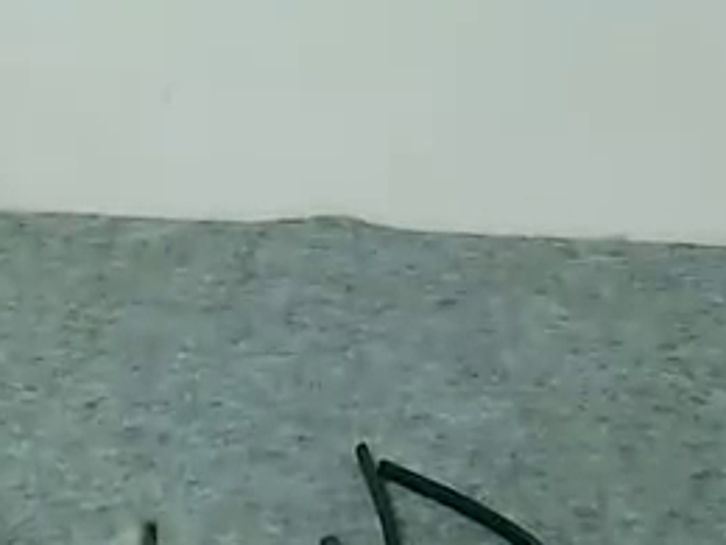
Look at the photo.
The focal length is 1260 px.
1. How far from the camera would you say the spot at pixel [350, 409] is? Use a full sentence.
The camera sees the spot at pixel [350, 409] at a depth of 38.9 centimetres.
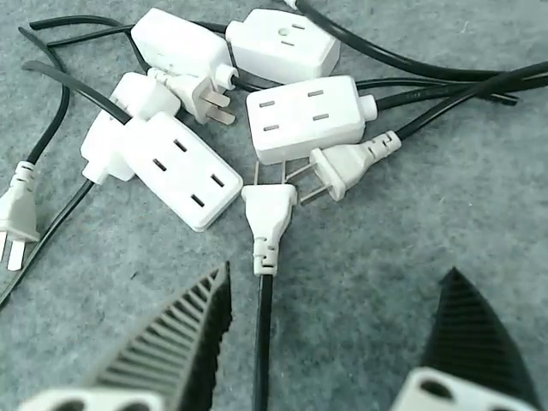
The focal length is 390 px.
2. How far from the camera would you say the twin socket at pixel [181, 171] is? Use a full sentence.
The camera sees the twin socket at pixel [181, 171] at a depth of 14.9 centimetres.
